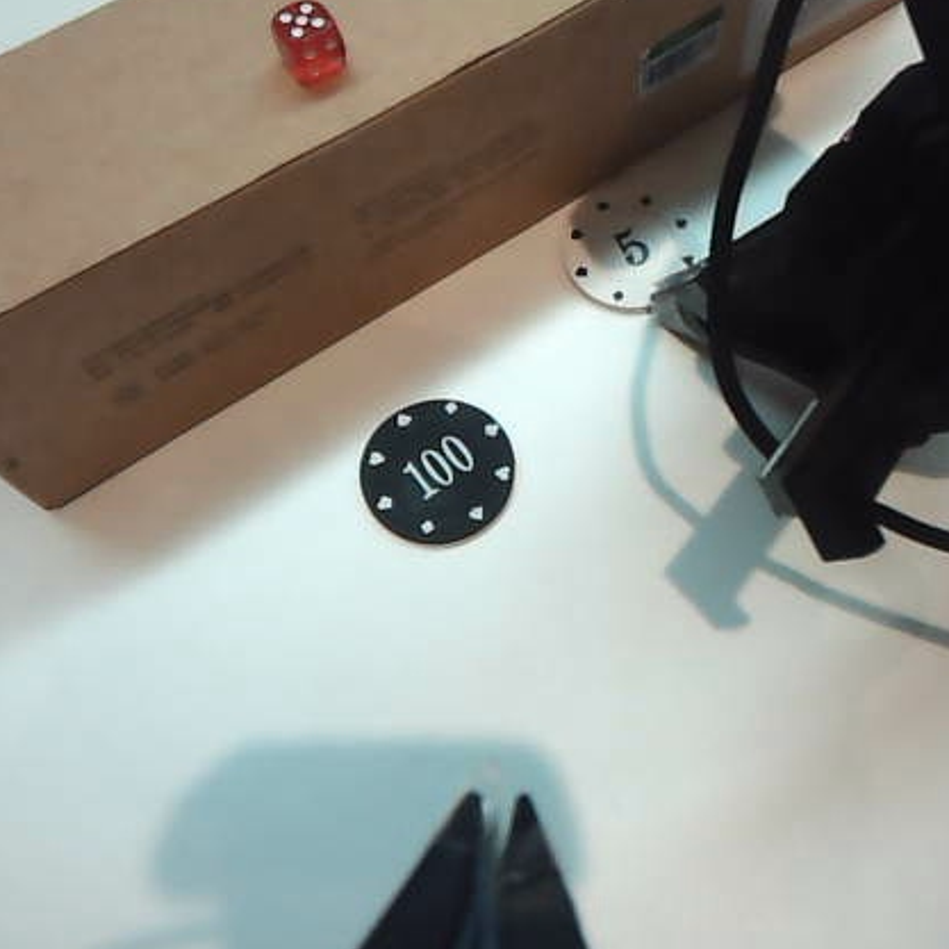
(1) If a gripper is opened to exactly fit the red die @ (308, 35) and then used on the black chip @ (440, 456), would the opening be too narrow or too wide?
Solution: too narrow
(2) If the camera can't move and both are equally far away, which of the black chip @ (440, 456) or the red die @ (308, 35) would need a more telephoto setting to fill the picture?
Solution: the red die
